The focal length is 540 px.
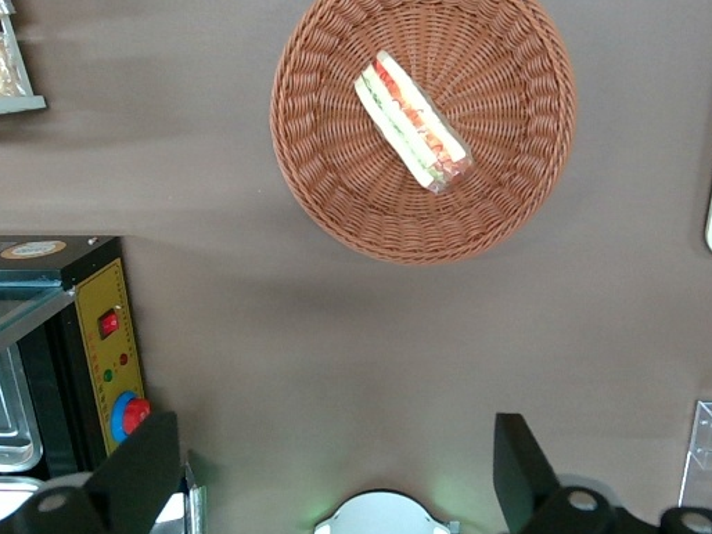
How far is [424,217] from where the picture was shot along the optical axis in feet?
1.920

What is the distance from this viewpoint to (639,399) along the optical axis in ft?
2.155

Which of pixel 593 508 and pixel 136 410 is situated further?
pixel 136 410

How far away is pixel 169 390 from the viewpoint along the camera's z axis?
2.336 ft

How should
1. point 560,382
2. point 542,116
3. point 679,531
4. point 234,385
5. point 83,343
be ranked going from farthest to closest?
point 234,385 > point 560,382 > point 83,343 > point 542,116 > point 679,531

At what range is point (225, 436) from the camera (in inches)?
28.75

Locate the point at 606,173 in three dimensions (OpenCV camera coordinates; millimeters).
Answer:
(271, -101, 566)

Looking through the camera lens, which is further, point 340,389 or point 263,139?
point 340,389

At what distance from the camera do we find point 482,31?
20.35 inches

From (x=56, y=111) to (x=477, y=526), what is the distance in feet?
2.440

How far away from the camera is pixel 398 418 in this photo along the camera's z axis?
69.7 cm

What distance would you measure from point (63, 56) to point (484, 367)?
0.591 meters

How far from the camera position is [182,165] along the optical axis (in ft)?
1.989

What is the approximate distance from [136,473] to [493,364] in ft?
1.901

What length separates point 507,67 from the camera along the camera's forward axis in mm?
527

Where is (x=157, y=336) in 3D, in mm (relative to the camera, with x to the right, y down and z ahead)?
(-248, 87, 685)

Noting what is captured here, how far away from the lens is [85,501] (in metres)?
0.110

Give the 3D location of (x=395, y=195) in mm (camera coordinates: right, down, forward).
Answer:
(44, -78, 584)

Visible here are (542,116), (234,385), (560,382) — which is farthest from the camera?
(234,385)

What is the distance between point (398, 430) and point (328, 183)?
0.340 meters

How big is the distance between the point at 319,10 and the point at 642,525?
0.484 m

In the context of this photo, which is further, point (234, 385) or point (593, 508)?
point (234, 385)

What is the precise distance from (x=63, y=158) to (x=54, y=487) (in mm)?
595
